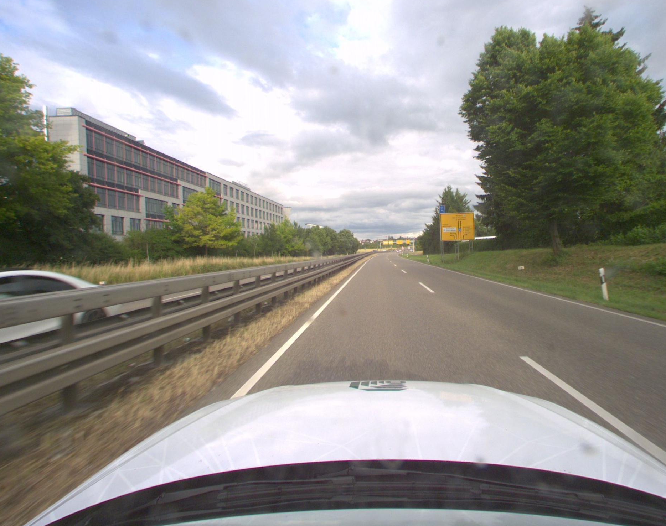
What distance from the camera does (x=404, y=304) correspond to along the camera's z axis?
972 centimetres

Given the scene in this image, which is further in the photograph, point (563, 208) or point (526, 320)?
point (563, 208)

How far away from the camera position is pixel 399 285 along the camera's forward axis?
49.6ft

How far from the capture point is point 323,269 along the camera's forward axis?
1775cm

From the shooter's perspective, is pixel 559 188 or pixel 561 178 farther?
pixel 559 188

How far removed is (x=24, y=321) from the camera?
3.06 meters

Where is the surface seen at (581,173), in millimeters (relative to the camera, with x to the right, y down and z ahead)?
(11325, -3992, 14311)

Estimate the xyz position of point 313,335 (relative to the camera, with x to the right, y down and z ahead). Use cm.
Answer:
(-30, 132, 652)

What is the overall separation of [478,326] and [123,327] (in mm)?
5718

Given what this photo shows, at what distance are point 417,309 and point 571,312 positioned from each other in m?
3.69

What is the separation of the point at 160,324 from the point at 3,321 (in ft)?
5.01

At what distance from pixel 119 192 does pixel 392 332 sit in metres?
54.0

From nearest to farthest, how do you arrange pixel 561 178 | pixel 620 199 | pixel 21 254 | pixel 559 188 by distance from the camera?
pixel 561 178
pixel 559 188
pixel 620 199
pixel 21 254

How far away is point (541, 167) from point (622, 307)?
40.7 feet

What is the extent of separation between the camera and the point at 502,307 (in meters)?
8.76

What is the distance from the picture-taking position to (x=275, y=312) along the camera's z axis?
8701 millimetres

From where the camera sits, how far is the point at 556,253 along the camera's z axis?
1886 cm

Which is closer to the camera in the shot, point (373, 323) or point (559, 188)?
point (373, 323)

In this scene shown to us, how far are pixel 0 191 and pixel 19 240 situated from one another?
464cm

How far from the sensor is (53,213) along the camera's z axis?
955 inches

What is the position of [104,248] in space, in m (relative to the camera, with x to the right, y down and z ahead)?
(-21.35, -1.47, 35.79)

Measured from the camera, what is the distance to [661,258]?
37.3ft

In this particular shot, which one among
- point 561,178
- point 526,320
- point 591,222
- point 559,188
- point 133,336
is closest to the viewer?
point 133,336
